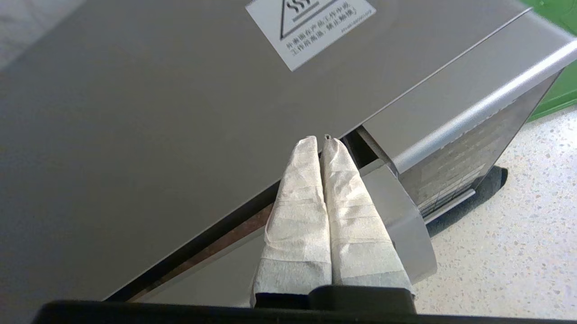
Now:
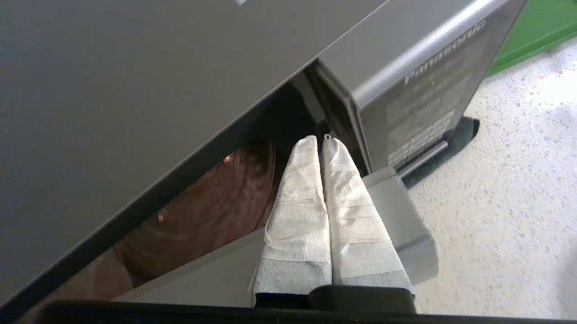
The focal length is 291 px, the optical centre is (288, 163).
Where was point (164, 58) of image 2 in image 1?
[220, 114]
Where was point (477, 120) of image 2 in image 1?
[505, 170]
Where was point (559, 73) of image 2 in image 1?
out of view
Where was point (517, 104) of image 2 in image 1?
[547, 155]
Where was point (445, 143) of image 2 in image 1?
[473, 191]
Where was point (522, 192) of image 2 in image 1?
[556, 246]
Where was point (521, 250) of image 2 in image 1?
[558, 309]
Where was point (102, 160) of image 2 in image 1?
[159, 202]
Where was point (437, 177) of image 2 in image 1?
[463, 224]
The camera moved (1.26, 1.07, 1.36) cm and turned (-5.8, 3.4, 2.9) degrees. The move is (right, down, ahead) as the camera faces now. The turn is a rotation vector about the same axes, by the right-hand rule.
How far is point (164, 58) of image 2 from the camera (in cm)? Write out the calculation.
Match in image 1: (220, 114)
Lens distortion: small
With the camera's turn undone = (220, 114) rotated by (5.8, -3.4, -2.9) degrees = (196, 86)
Shift in x = 196 - 164 = 32 px
Pixels from centre = 196 - 288 = -92 px
Depth = (focal length * move right - pixels from centre * move ahead) / shift = (291 * 1.26 - (-92) * 1.36) / 32 = (366.66 - (-125.12)) / 32 = 491.78 / 32 = 15.4 cm
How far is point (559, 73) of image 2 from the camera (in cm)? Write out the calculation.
Match in image 1: out of view, so can't triangulate
Depth by eye ~ 33.7 cm
